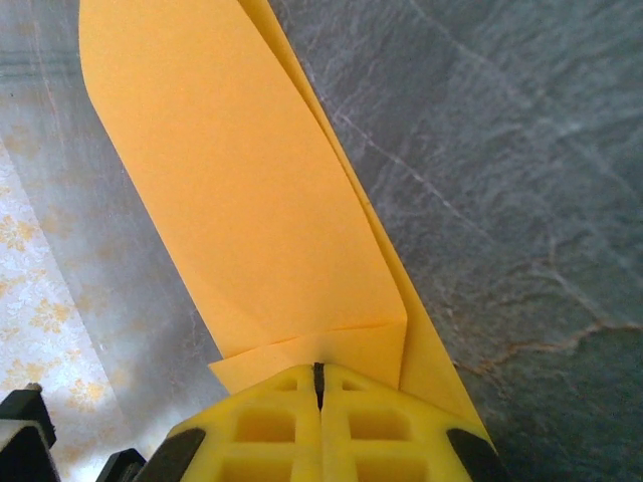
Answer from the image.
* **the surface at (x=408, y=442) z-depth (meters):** 0.06
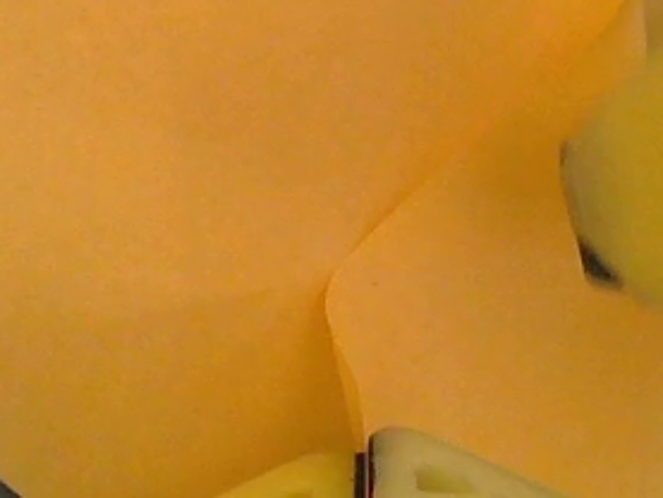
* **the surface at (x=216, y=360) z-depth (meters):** 0.10
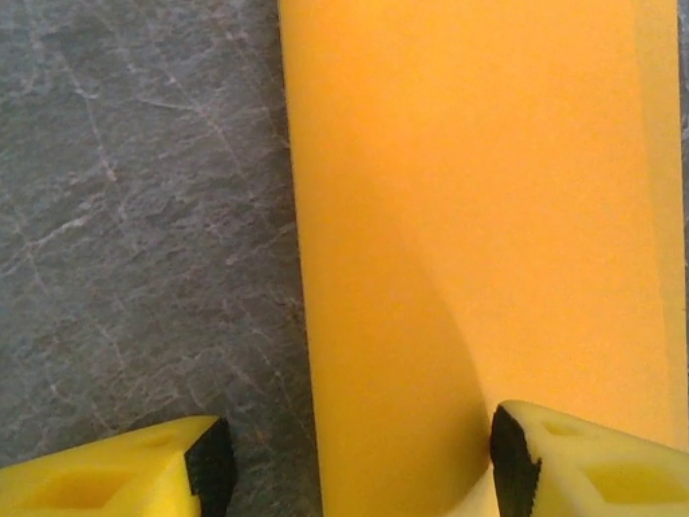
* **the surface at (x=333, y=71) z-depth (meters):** 0.09
